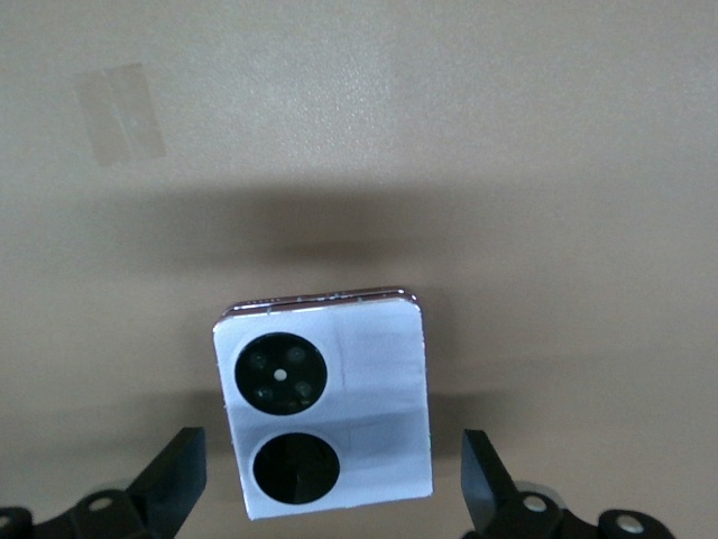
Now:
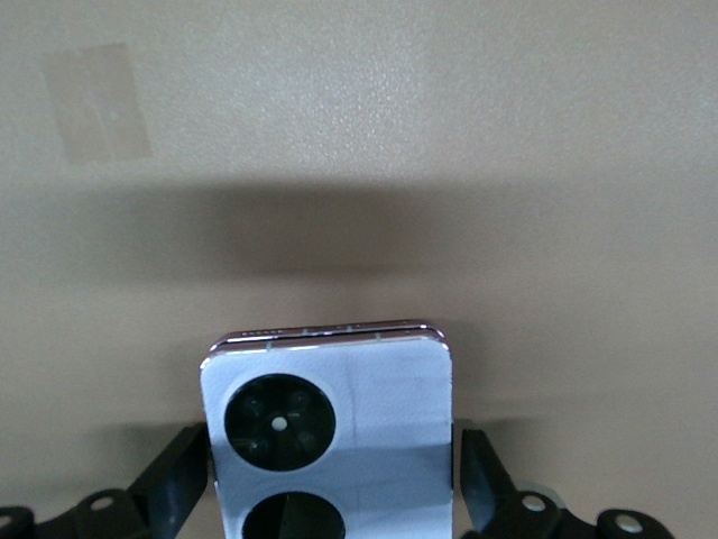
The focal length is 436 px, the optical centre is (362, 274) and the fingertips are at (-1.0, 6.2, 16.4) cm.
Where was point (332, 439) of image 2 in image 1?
[325, 387]
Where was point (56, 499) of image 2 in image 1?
[94, 457]
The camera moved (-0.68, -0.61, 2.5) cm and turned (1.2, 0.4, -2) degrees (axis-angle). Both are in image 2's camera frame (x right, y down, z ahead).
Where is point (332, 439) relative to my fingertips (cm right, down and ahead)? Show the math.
In image 1: (325, 387)
Lens distortion: small
Corrected for the turn = (325, 387) rotated by (-1.2, -0.4, 2) degrees = (318, 395)
Disparity in y = 395 - 439 = -44 px
Pixels from centre = 395 - 274 = 121 px
Depth = (focal length * move down - pixels from centre * move ahead) / disparity = (436 * (-0.61) - 121 * 2.5) / (-44) = (-265.96 - 302.5) / (-44) = -568.46 / (-44) = 12.9 cm
Right of the camera = (x - centre x) * depth / focal length = (332 - 362) * 12.9 / 436 = -0.9 cm
Down from the camera = (y - centre y) * depth / focal length = (439 - 274) * 12.9 / 436 = 4.9 cm
Offset = (right, down, depth) - fingertips = (-0.9, 4.9, 12.9) - (-1.0, 6.2, 16.4) = (0.1, -1.3, -3.5) cm
Between the fingers? maybe
